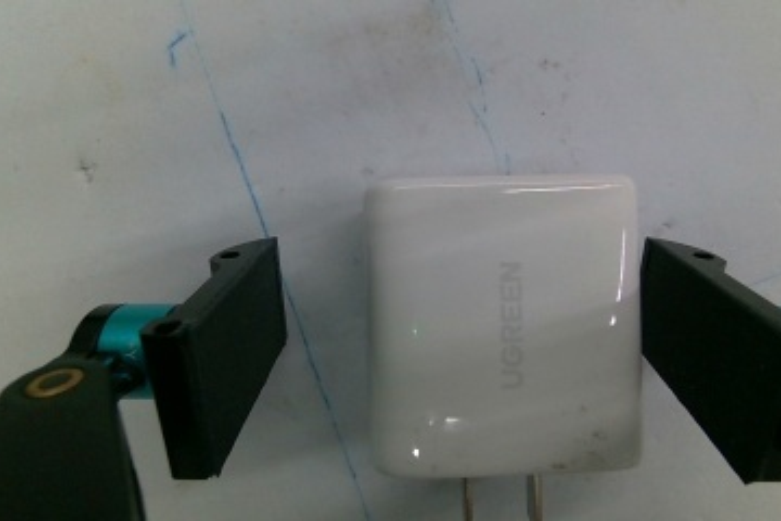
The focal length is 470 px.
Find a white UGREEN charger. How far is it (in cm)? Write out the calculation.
Pixel: (504, 259)
Edges: (501, 176), (508, 473)
Size in pixels = √((508 − 501)² + (473 − 176)²) = 297 px
True size ≈ 4.9 cm
Depth = focal length × true size / size in pixels = 470 × 4.9 / 297 = 7.8 cm
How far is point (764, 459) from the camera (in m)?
0.061
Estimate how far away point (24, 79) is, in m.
0.101
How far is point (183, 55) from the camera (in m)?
0.102
